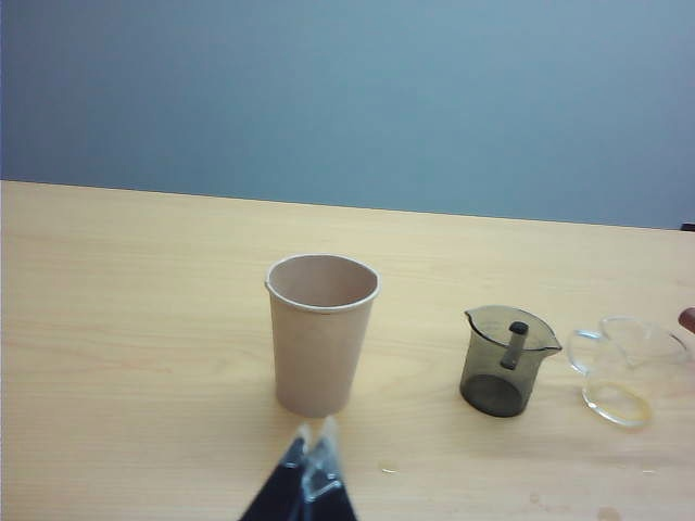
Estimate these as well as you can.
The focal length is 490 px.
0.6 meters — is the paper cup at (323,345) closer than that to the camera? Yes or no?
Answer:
Yes
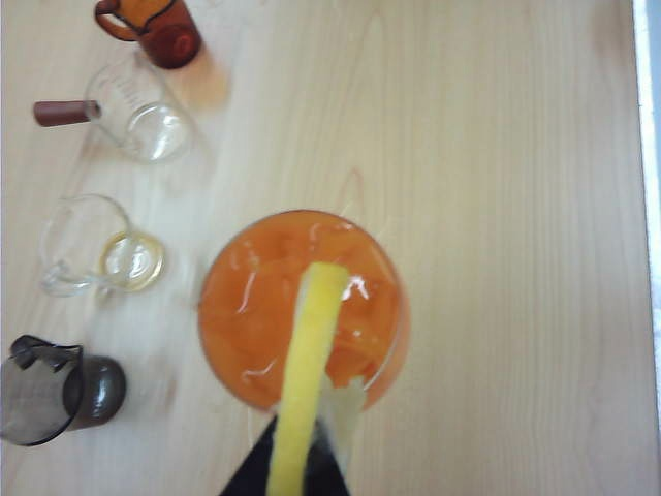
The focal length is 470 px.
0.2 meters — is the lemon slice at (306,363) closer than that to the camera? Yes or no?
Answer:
Yes
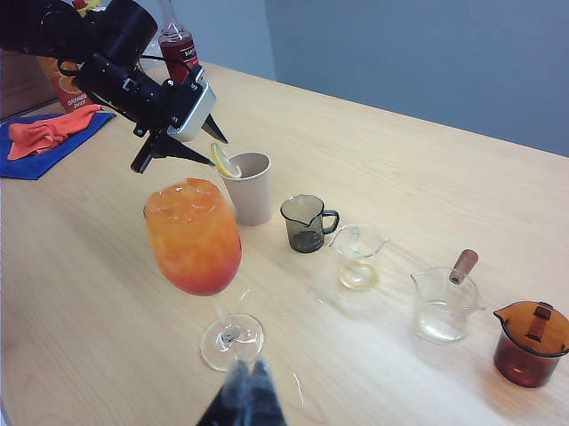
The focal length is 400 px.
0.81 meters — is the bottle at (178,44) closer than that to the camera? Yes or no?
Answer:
No
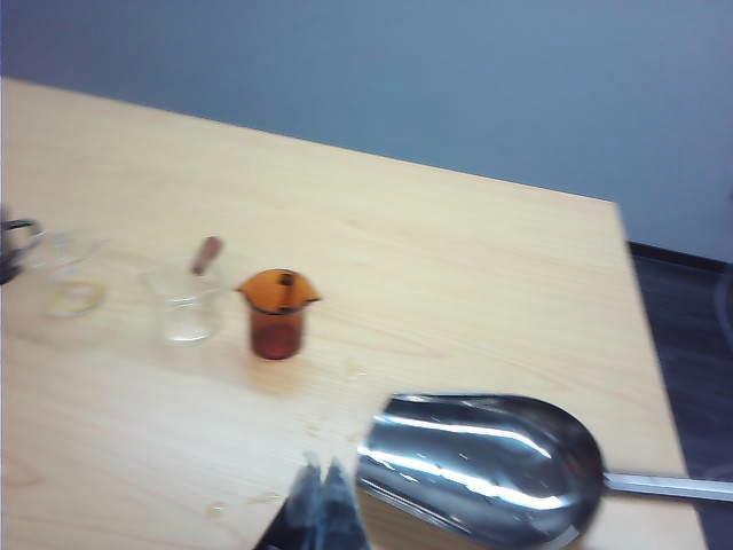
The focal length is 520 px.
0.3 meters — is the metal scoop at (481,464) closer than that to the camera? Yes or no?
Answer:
No
